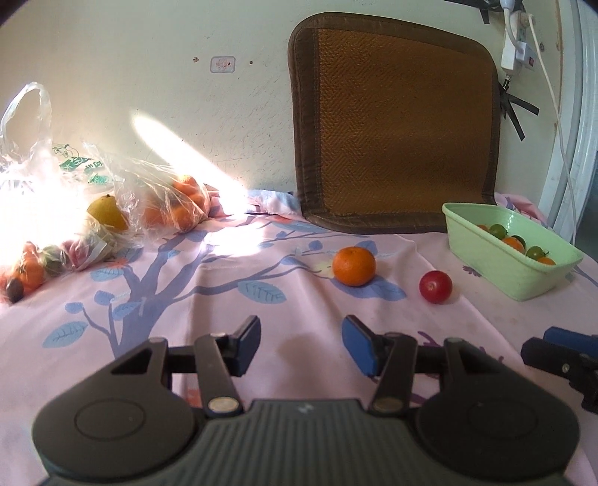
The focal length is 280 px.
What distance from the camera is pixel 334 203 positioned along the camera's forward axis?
0.407 m

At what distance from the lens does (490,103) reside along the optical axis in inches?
14.11

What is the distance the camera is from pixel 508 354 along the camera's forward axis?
16.6cm

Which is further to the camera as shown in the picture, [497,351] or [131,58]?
[131,58]

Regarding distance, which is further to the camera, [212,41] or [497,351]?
[212,41]

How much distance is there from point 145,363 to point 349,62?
39.9cm

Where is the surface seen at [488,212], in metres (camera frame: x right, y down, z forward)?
(0.274, -0.067, 0.350)

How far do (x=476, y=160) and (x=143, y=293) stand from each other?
53.0 cm

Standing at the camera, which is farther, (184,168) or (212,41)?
(184,168)

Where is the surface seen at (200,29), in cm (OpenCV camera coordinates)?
(-14.1, -30.8, 26.1)

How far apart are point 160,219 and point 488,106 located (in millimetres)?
541

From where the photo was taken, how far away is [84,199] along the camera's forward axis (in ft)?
0.826

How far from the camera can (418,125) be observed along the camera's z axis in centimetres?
37.0

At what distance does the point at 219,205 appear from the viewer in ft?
1.242

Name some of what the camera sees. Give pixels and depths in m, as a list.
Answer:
- red tomato [435, 286]: 0.214 m
- brown woven cushion [392, 123]: 0.367 m
- pale green bowl [486, 252]: 0.250 m
- orange mandarin [353, 265]: 0.231 m

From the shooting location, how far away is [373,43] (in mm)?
298

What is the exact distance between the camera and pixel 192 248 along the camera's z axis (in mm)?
278

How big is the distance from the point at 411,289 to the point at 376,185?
22.3 centimetres
